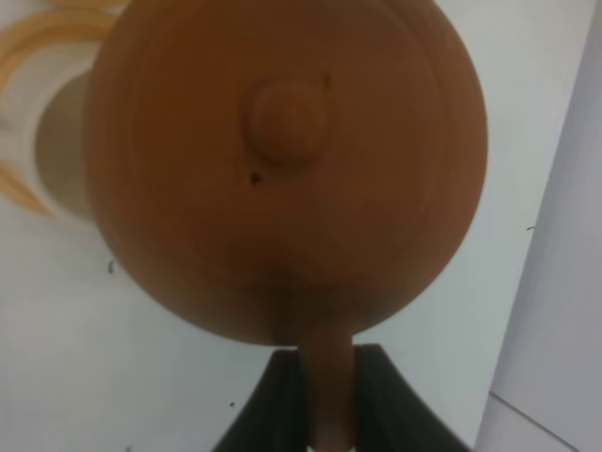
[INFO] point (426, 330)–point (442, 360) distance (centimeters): 4.6
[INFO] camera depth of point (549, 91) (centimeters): 41.5
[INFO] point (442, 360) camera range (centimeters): 45.1
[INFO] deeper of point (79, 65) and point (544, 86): point (544, 86)
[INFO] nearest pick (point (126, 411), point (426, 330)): point (126, 411)
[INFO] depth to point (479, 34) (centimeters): 34.0
